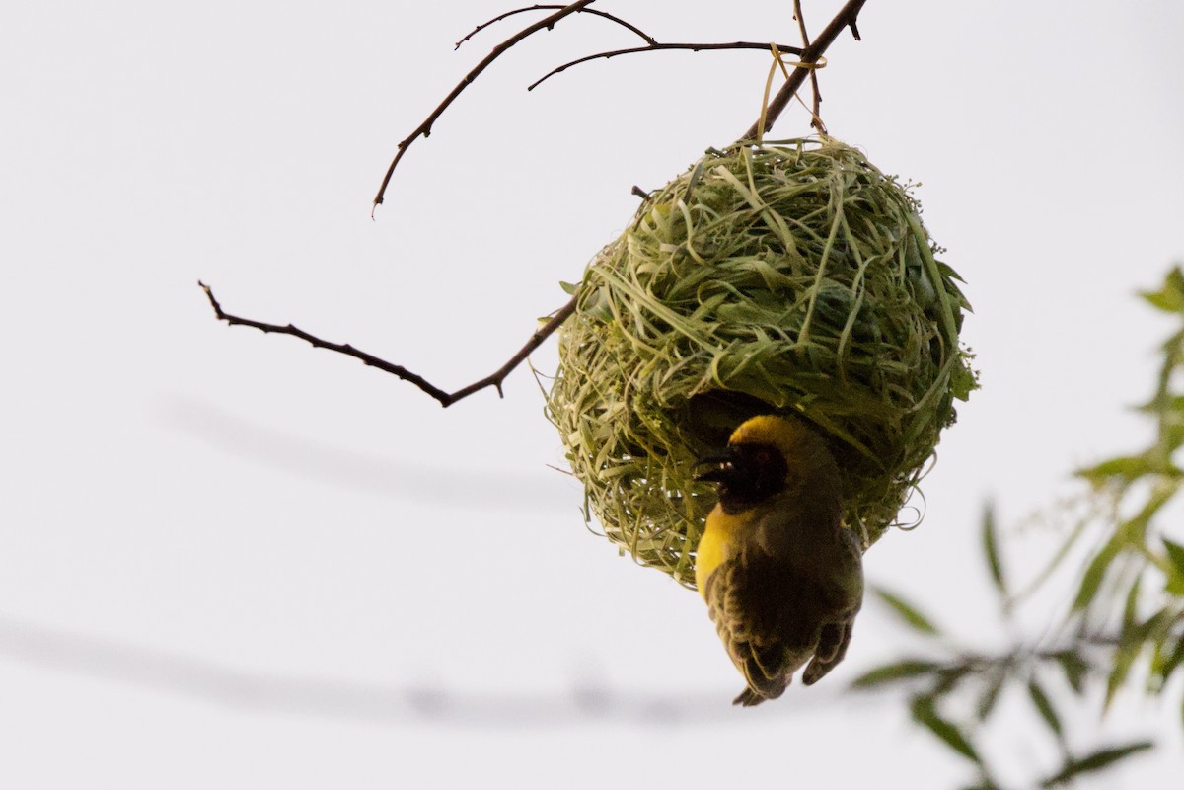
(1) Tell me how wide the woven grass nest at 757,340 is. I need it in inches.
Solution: 6.3
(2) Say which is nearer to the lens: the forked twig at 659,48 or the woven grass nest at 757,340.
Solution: woven grass nest
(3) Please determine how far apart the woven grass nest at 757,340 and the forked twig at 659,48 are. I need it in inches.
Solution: 7.0
